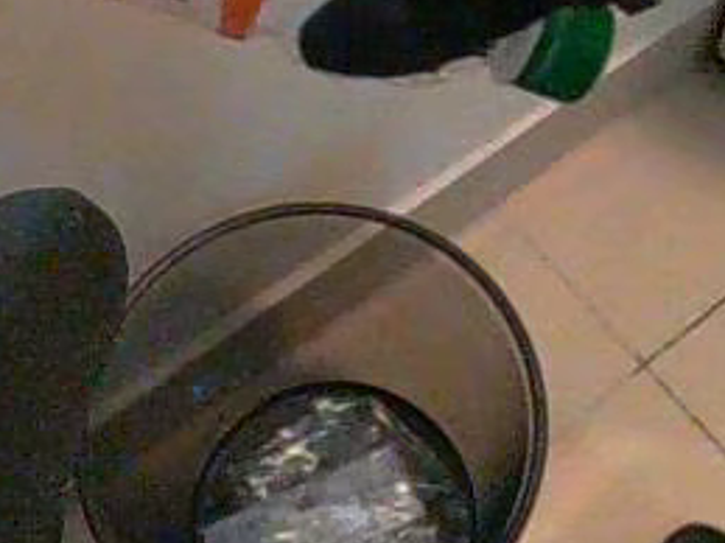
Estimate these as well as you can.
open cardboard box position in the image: no open cardboard box in this image
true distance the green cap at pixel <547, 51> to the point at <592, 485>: 63.7 cm
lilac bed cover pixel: lilac bed cover not visible
